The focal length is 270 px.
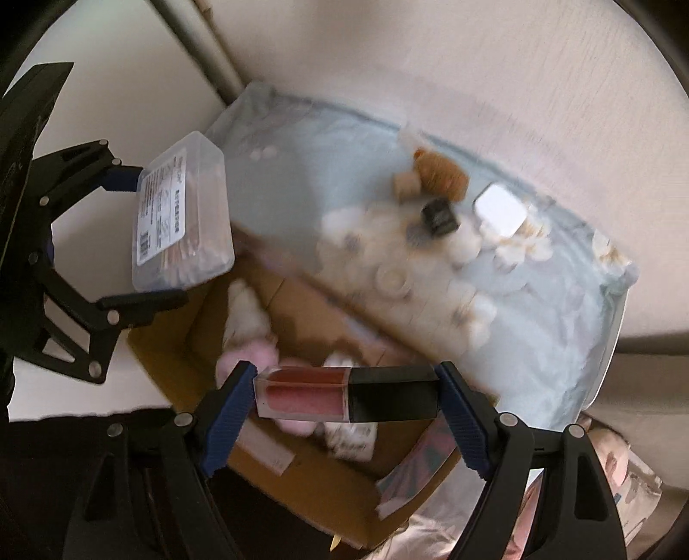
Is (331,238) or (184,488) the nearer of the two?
(184,488)

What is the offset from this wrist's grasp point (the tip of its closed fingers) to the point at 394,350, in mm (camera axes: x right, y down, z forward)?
(50, 21, 123)

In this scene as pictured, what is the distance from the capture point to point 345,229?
0.280m

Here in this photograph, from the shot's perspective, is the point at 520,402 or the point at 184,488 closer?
the point at 184,488

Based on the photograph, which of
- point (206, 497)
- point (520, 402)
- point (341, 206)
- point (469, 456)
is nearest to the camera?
point (206, 497)

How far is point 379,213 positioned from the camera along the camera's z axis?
0.273m

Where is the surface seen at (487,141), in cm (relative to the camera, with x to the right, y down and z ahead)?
(17.3, -17.9, 24.4)

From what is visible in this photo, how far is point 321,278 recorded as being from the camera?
0.930 ft

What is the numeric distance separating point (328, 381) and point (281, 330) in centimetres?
19.4

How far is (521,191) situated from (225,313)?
1.225 ft

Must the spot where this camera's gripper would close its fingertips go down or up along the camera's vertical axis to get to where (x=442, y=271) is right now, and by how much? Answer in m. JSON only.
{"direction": "up", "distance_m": 0.056}

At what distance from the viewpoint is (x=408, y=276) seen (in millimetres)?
261

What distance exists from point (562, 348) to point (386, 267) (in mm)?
215

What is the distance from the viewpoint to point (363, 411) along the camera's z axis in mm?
101

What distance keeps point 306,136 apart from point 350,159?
0.264ft

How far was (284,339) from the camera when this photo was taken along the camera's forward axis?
0.284 m

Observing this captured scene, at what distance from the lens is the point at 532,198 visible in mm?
227

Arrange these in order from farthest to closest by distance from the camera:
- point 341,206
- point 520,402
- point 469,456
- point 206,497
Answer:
1. point 341,206
2. point 520,402
3. point 469,456
4. point 206,497

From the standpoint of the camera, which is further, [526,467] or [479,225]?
[479,225]

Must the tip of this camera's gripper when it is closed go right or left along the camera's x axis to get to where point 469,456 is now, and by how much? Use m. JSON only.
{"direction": "right", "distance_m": 0.040}

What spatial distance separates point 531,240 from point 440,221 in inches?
4.24

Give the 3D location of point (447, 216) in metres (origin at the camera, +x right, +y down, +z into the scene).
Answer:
(0.101, -0.072, 0.235)

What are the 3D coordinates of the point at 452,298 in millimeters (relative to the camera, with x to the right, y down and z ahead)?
(108, 7, 245)

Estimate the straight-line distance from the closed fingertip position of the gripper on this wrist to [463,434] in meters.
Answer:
0.069

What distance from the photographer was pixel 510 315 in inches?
8.82

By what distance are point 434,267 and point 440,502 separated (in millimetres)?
257

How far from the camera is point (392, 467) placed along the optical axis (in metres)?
0.233
